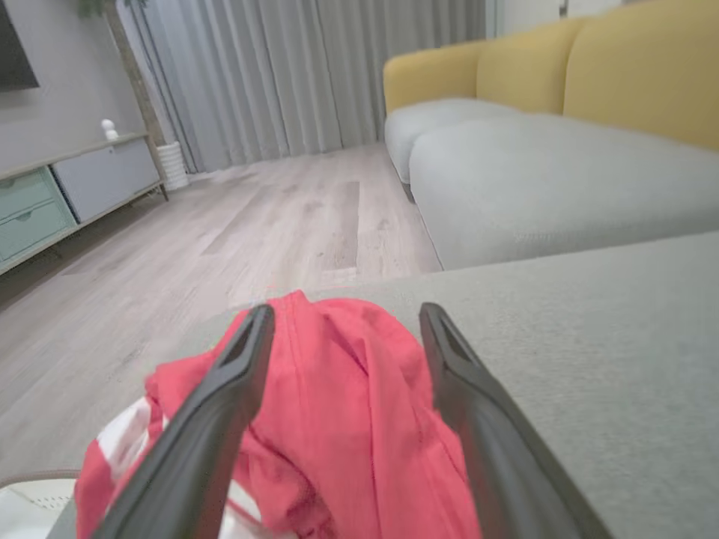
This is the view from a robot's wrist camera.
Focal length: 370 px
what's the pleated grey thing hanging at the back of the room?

A curtain

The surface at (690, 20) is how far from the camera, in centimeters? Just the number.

87.5

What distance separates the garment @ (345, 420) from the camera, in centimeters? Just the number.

16.5

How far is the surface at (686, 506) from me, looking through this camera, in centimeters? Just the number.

17.7

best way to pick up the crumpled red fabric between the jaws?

Pinch a raised fold, lift gently

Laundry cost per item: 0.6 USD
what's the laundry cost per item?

The laundry cost is 0.6 USD per item.

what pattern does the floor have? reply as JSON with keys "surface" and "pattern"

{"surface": "floor", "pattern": "wood-grain planks"}

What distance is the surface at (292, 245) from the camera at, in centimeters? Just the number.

156.3

